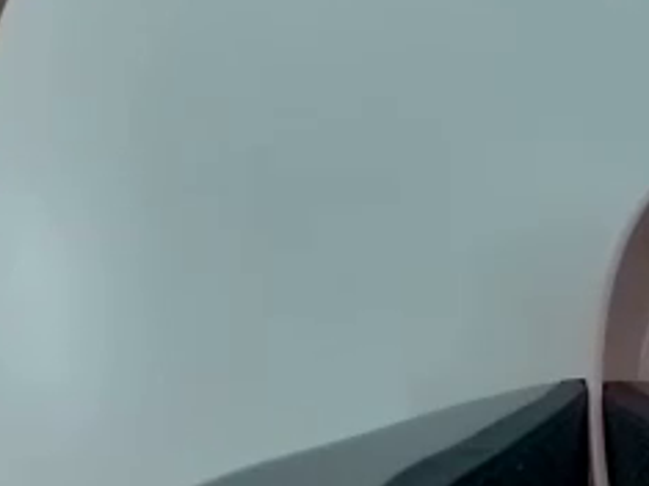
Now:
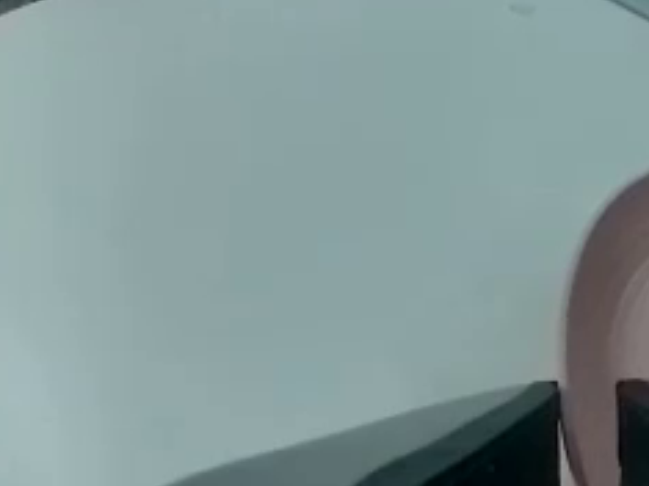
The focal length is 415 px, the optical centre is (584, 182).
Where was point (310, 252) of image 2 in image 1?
[361, 167]
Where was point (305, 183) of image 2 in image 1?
[372, 100]
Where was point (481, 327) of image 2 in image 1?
[520, 286]
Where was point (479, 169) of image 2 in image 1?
[549, 130]
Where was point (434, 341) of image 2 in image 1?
[468, 287]
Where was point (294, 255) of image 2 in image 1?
[344, 165]
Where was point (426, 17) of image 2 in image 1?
out of view
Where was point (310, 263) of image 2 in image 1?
[359, 178]
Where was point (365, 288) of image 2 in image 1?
[409, 216]
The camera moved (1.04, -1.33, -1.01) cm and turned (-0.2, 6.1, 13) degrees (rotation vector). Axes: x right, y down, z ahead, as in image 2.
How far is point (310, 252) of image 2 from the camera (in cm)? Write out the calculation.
In image 1: (361, 167)
Lens distortion: too large to triangulate
Depth ≈ 14.6 cm
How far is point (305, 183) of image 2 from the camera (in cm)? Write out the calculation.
In image 1: (372, 100)
Lens distortion: too large to triangulate
Depth ≈ 16.7 cm
